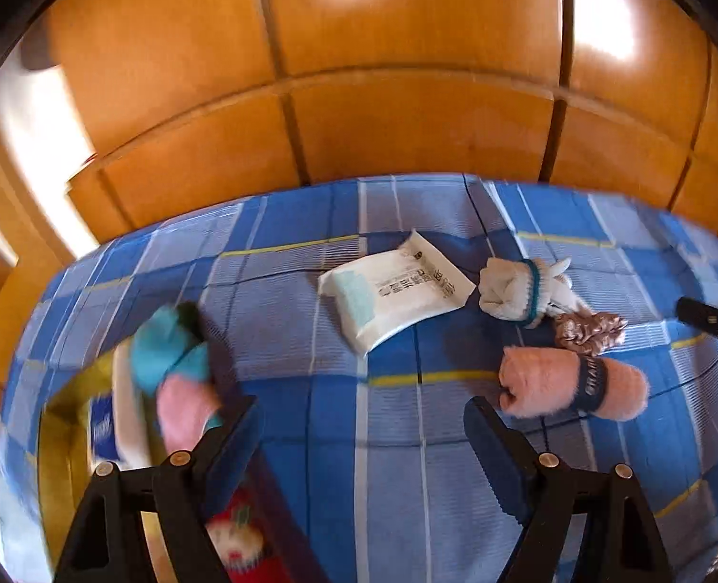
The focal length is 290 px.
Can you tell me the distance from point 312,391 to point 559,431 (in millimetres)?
188

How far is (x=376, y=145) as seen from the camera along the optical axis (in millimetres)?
375

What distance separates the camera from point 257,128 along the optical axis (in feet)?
1.149

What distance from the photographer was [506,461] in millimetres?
68

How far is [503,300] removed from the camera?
0.199m

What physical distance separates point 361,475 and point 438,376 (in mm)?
89

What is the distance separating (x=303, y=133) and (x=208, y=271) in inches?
8.82

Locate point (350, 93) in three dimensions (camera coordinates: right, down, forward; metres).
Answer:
(-0.011, -0.258, 0.317)

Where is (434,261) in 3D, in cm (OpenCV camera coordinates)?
(6.6, -2.7, 25.2)

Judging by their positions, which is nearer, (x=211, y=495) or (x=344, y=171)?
(x=211, y=495)

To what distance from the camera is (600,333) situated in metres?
0.181

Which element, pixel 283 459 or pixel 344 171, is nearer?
pixel 283 459

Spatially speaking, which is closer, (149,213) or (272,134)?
(272,134)

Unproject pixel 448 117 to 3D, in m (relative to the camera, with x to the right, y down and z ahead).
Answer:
(0.118, -0.239, 0.335)

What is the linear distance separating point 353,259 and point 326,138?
0.204 m

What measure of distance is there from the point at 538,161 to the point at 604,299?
25.1 cm

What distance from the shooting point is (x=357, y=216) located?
0.338 meters

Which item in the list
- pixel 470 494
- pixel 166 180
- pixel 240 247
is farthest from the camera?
pixel 166 180

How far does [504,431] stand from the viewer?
79 millimetres

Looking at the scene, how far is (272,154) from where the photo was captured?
38.4 cm

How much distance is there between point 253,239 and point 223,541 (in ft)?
1.017

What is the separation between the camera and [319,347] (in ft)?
0.742

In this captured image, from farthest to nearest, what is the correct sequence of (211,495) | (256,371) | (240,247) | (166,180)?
(166,180) > (240,247) > (256,371) > (211,495)
